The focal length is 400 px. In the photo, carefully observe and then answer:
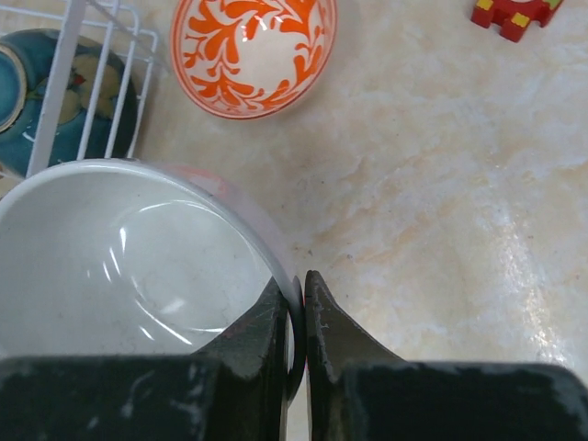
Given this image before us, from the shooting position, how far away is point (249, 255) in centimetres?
15.9

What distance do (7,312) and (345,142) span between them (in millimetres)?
223

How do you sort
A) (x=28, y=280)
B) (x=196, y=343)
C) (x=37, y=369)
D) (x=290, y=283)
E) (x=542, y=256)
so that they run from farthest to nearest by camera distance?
(x=542, y=256) > (x=196, y=343) > (x=28, y=280) > (x=290, y=283) > (x=37, y=369)

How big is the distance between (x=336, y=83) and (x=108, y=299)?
216 millimetres

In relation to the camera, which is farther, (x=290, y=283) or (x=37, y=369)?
(x=290, y=283)

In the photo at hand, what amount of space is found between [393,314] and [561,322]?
10.6 centimetres

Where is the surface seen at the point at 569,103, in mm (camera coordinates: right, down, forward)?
(178, -76, 248)

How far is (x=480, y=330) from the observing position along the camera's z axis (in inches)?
10.21

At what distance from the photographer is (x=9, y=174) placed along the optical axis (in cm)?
39.0

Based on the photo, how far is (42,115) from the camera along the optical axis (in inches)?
8.89

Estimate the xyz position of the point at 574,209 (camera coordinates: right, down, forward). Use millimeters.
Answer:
(180, -7, 245)

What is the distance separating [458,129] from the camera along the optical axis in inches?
10.56

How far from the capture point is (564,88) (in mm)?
249

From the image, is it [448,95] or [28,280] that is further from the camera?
[448,95]

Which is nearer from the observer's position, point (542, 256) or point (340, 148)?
point (542, 256)

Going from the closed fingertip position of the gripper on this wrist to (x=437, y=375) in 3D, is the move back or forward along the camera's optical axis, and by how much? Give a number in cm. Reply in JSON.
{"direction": "back", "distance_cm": 11.6}

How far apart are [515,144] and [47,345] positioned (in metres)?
0.280

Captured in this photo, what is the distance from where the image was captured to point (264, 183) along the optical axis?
310mm

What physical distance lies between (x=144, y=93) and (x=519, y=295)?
0.312 meters

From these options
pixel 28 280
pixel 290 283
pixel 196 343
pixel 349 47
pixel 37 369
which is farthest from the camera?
pixel 349 47

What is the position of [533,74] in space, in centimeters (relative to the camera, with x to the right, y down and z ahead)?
(15.9, -9.7, 25.5)

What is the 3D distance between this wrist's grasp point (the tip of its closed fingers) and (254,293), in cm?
2.5

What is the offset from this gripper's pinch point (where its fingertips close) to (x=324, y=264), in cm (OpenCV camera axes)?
(2.1, 1.1, 14.4)

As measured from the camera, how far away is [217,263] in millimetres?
165

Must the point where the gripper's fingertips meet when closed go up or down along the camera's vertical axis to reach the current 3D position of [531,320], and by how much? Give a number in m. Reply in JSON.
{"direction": "down", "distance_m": 0.043}

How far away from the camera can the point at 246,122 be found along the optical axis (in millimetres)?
316

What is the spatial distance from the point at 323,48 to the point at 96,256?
7.54 inches
